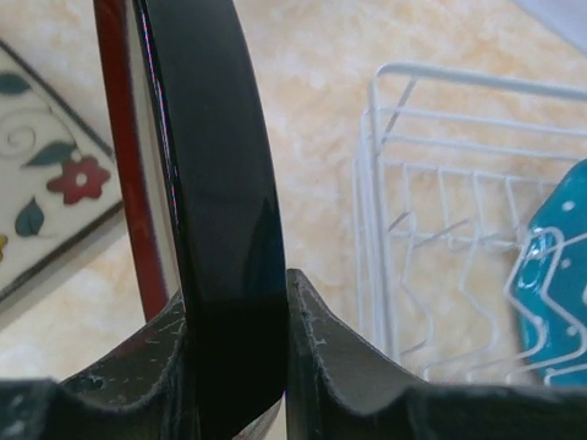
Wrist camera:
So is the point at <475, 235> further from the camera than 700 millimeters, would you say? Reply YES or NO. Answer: NO
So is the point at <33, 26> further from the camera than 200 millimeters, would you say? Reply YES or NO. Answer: YES
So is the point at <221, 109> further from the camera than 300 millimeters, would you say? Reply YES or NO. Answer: NO
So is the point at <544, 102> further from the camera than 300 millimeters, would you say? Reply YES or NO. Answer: YES
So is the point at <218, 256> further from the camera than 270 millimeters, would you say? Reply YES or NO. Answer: NO
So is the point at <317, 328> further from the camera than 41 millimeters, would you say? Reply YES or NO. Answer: YES
